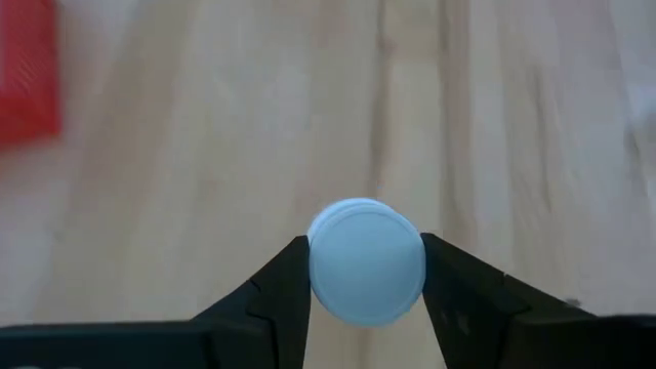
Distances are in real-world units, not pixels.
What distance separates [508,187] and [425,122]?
0.07 metres

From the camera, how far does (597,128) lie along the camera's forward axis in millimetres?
231

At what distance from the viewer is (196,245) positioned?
198 millimetres

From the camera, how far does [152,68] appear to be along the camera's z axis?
234mm

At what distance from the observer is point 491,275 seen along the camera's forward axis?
0.240 ft

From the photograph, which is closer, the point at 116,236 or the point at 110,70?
the point at 116,236

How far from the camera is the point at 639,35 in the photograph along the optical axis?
0.844 ft

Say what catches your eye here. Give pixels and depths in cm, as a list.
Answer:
- white pill bottle [366, 260]: 9.6 cm

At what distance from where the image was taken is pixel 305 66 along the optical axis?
238 millimetres

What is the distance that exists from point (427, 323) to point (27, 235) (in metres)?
0.24

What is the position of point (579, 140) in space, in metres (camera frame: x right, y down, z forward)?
(0.173, -0.033, 0.228)

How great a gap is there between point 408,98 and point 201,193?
15.3 cm

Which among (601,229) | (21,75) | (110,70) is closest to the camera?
(21,75)

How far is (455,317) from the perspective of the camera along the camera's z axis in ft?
0.25

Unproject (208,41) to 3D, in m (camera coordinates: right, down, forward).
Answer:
(-0.090, -0.108, 0.242)

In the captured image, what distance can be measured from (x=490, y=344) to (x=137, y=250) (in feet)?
0.65

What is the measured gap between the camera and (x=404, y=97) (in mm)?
234

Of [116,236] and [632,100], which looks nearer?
[116,236]
